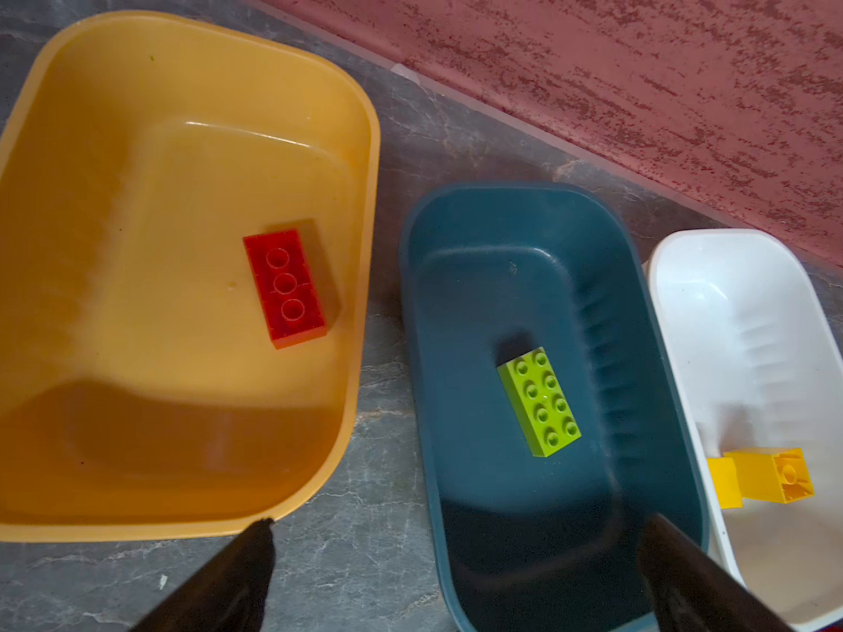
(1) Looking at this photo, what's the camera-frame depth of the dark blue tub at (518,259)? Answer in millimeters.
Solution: 298 mm
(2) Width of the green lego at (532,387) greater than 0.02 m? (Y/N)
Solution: Y
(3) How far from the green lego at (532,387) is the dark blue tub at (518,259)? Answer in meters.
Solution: 0.100 m
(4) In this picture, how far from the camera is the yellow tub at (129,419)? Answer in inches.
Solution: 8.0 in
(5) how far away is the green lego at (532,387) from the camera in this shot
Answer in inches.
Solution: 9.9 in
